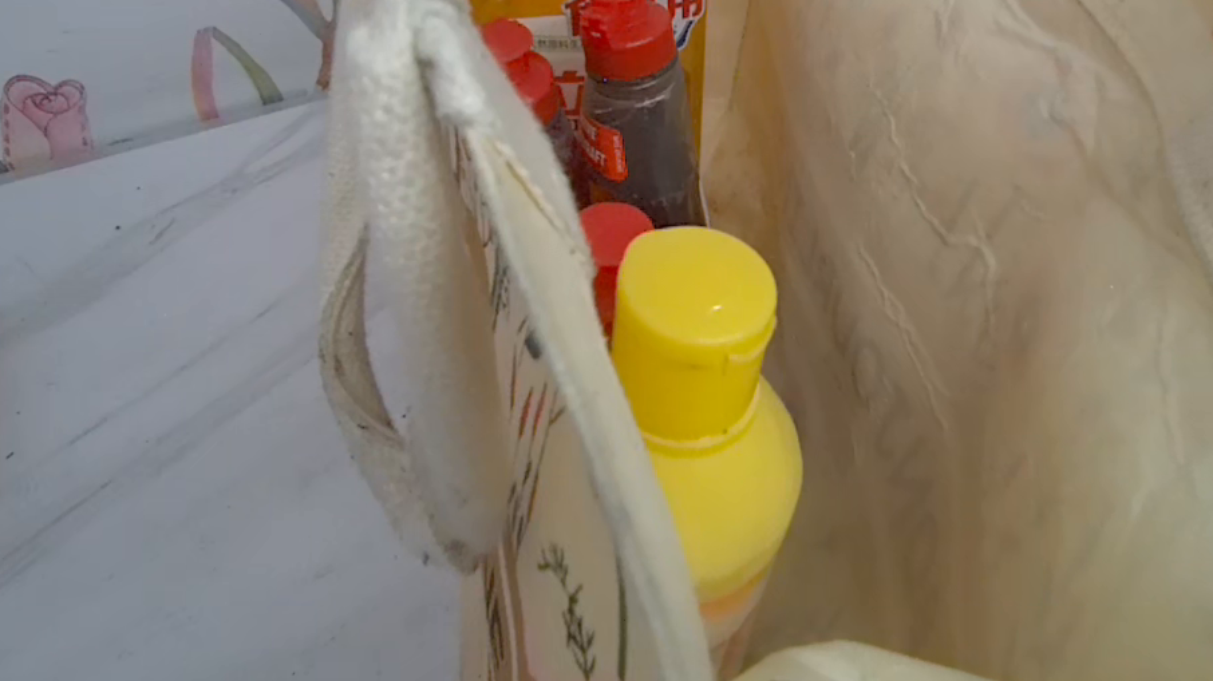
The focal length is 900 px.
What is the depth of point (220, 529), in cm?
38.0
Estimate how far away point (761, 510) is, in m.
0.16
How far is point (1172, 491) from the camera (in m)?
0.17
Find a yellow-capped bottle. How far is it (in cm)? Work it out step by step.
Position in the image: (694, 277)
Edge pixels: (680, 228), (741, 630)
Apparent size = sqrt((741 - 680)^2 + (630 - 228)^2) = 407 px
Real size ≈ 7.2 cm
Depth = focal length * real size / apparent size = 900 * 7.2 / 407 = 15.9 cm
